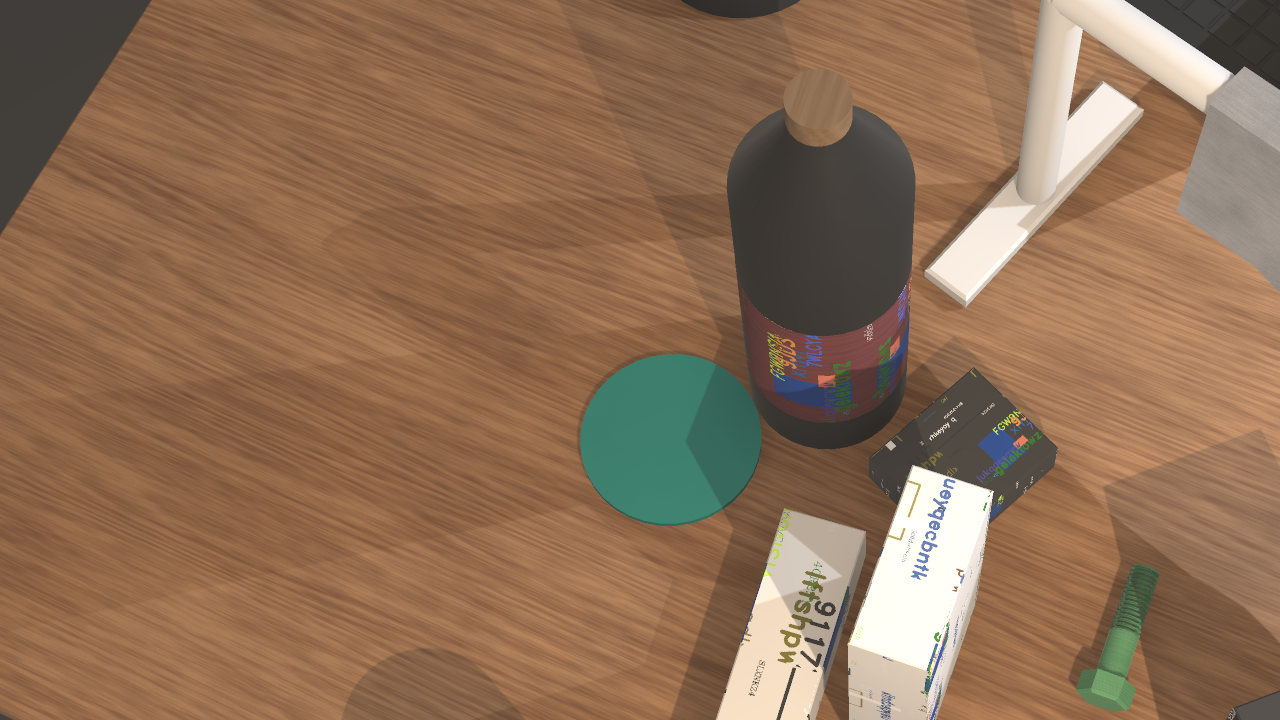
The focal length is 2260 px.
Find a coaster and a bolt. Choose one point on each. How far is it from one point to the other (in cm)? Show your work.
Coaster: pixel (671, 440), depth ≈ 125.7 cm
Bolt: pixel (1120, 645), depth ≈ 117.2 cm
Offset in the image plane ≈ 25.3 cm
Depth offset = 125.7 - 117.2 = 8.5 cm
Distance = √(offset in the image plane² + depth offset²) = √(25.3² + 8.5²) = 26.7 cm
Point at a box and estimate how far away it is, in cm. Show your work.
Pixel: (968, 445)
Opposite edges: (920, 413), (1005, 509)
Span in pixels = √((1005 - 920)² + (509 - 413)²) = 128 px
Real span ≈ 6.8 cm
Distance from the camera = focal length · real span / span in pixels = 2260 · 6.8 / 128 = 120.1 cm
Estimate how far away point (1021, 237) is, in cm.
127.9
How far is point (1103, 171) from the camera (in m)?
1.303
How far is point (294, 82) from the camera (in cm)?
137.6
